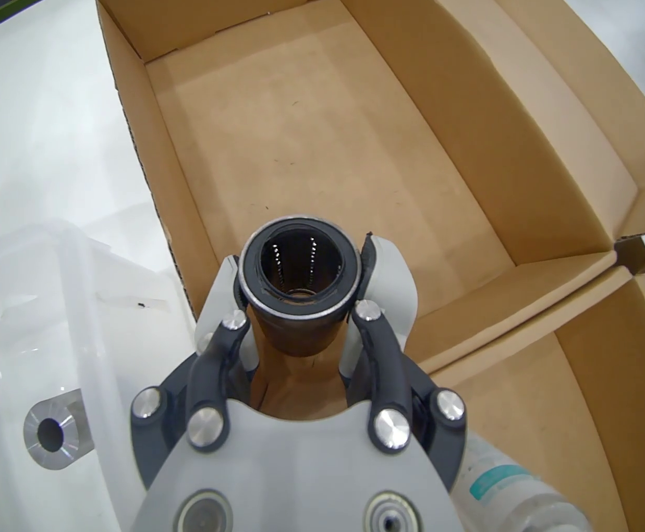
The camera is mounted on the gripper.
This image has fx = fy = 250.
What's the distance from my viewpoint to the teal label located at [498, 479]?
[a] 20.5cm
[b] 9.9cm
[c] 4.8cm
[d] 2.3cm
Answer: b
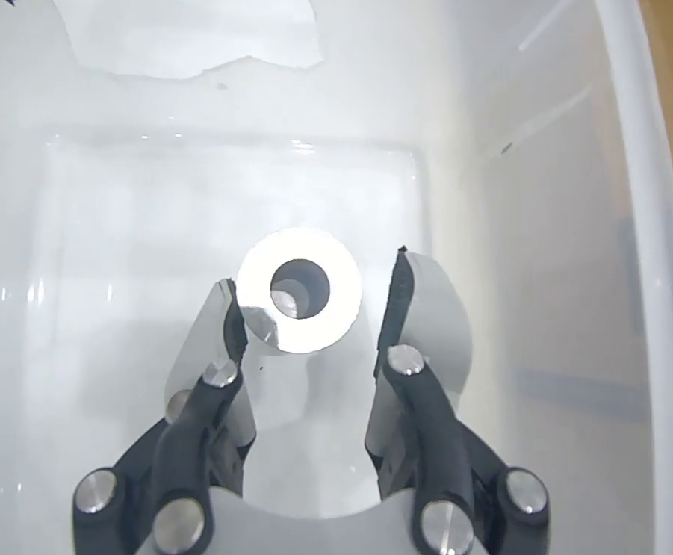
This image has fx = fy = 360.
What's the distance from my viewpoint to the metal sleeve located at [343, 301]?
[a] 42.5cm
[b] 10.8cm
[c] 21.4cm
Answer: b
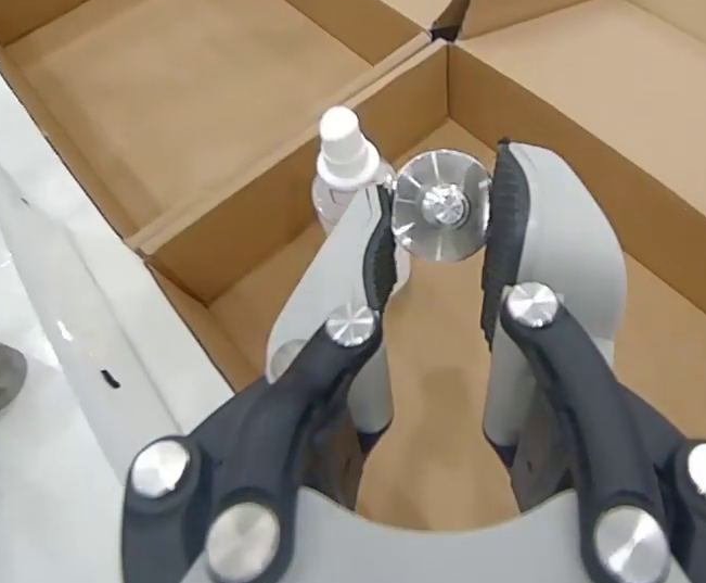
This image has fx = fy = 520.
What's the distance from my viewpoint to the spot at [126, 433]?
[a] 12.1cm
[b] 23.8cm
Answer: b
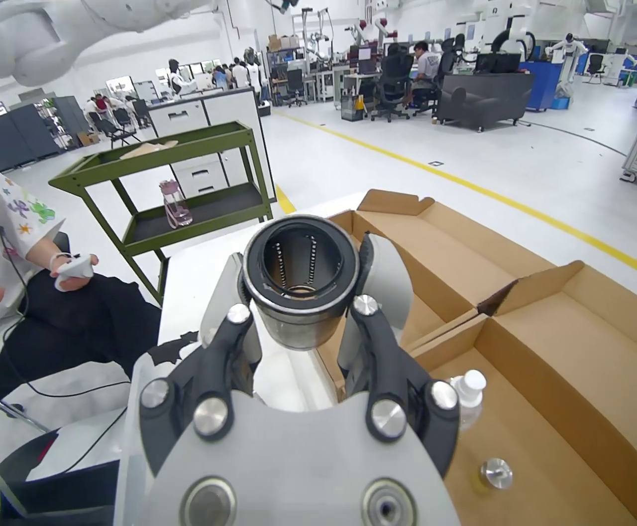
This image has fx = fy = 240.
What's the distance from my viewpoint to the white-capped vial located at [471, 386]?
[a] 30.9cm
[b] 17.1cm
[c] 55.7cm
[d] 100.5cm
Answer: b
